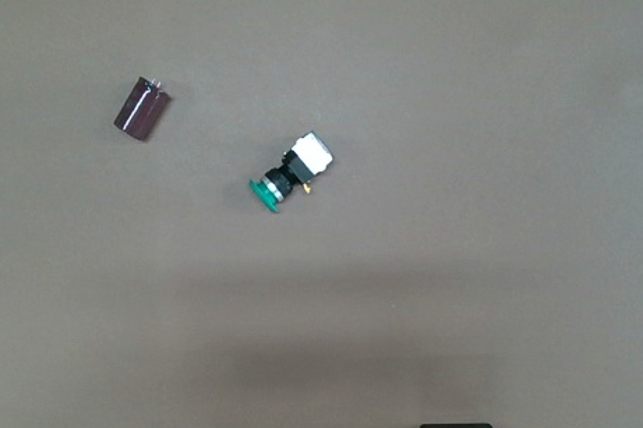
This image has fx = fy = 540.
> Suppose the green-capped button near (289, 179) stays put and the dark purple cylinder near (144, 108) gets nudged away from it. Seen from the camera, does the dark purple cylinder near (144, 108) slide right or left?
Left
> Once the picture is given a quarter turn to the right, is the green-capped button near (289, 179) positioned higher or lower than the dark purple cylinder near (144, 108)?
Lower
> To crop the dark purple cylinder near (144, 108) out of the photo while keeping the green-capped button near (289, 179), which edge should you trim from: top or bottom?
Top
